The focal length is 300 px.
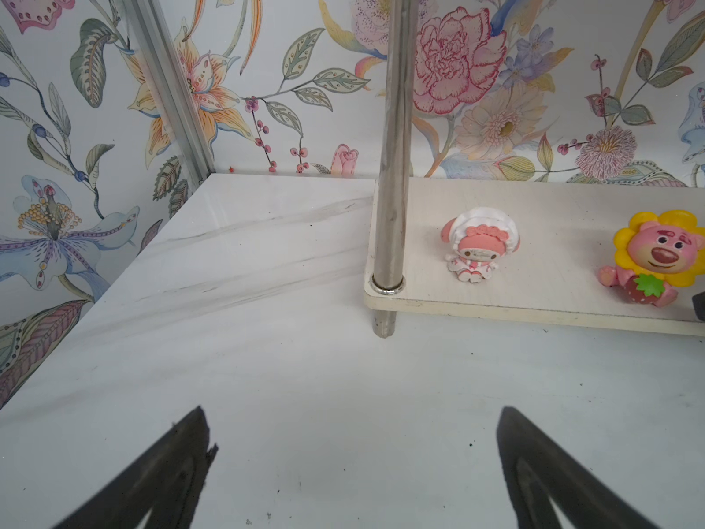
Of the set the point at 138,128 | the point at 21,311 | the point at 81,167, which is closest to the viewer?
the point at 21,311

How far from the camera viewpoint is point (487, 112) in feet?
1.581

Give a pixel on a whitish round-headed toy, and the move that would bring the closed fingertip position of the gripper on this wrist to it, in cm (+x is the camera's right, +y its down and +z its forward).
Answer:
(480, 245), offset (9.7, -6.2, 13.0)

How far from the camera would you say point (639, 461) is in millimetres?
220

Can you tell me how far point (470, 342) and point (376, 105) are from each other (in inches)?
15.23

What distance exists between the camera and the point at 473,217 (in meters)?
0.225

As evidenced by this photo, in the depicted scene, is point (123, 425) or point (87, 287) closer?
point (123, 425)

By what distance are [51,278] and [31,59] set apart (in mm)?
223

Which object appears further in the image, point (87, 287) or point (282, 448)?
point (87, 287)

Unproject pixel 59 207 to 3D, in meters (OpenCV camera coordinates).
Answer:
(-0.348, -0.064, 0.352)

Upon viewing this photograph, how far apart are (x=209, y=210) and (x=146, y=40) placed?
9.71 inches

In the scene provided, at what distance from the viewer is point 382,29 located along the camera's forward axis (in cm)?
42.7

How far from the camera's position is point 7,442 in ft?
0.793

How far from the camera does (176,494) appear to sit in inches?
3.25

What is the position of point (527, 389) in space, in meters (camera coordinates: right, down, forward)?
(0.152, 0.101, 0.258)

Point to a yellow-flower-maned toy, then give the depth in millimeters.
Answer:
(661, 256), 216 millimeters

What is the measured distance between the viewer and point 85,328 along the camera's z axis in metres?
0.316

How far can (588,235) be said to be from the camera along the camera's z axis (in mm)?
296

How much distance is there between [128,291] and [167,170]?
0.251 metres
